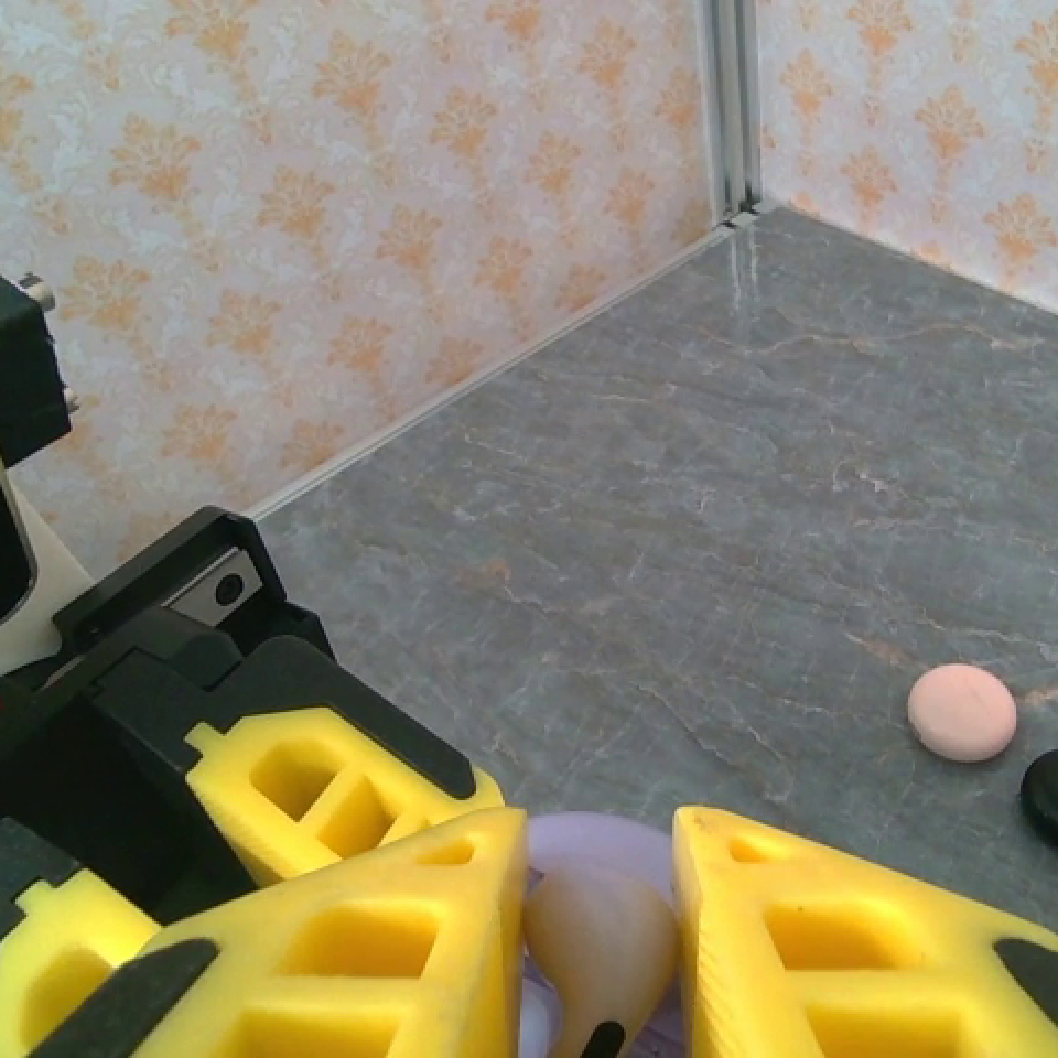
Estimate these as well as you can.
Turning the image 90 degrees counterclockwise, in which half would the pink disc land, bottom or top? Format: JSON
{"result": "top"}
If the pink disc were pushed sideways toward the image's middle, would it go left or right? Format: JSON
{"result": "left"}
